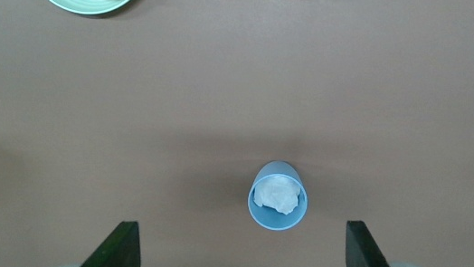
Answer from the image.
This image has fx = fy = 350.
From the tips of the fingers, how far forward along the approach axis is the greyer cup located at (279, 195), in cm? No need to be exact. ~34 cm
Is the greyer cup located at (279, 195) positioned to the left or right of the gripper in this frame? right
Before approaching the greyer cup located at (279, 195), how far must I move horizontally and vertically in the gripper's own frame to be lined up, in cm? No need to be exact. 3 cm right, 11 cm down
